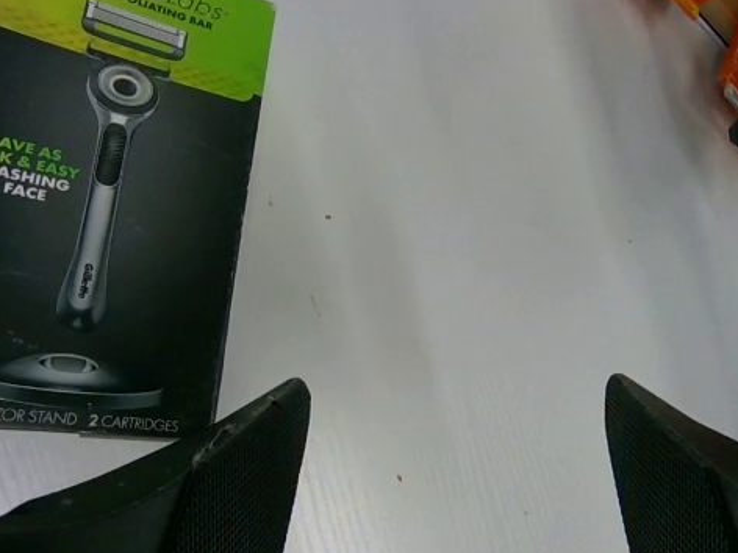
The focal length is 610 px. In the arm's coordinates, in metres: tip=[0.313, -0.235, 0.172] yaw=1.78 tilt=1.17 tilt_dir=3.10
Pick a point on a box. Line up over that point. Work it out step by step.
Box: pixel (107, 83)
Going straight down, the gripper lands at: (279, 417)
Offset right in the image ≈ -0.084 m
Offset up in the image ≈ 0.114 m
Image right, in the arm's axes = (cos(yaw), sin(yaw)) = (cos(1.78), sin(1.78)) = (-0.208, 0.978)
Image up, in the arm's axes = (-sin(yaw), cos(yaw)) = (-0.978, -0.208)
Move = offset right * image right + offset up * image up = -0.084 * (-0.208, 0.978) + 0.114 * (-0.978, -0.208) = (-0.094, -0.106) m
New position = tip + move = (0.313, -0.235) + (-0.094, -0.106) = (0.219, -0.341) m
Length of the move = sqrt((-0.094)^2 + (-0.106)^2) = 0.142 m
Lined up already (within 0.02 m)? 0.142 >= 0.02, so no
